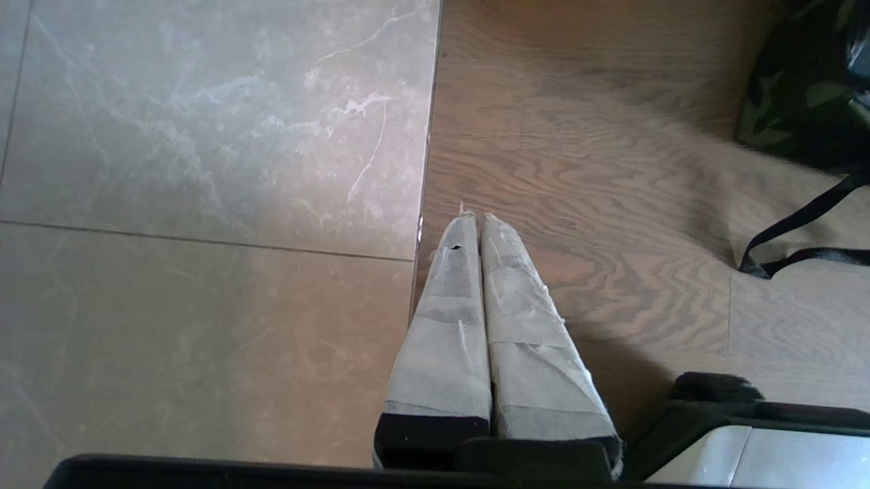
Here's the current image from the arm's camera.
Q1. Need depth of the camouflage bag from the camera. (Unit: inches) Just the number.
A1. 19.3

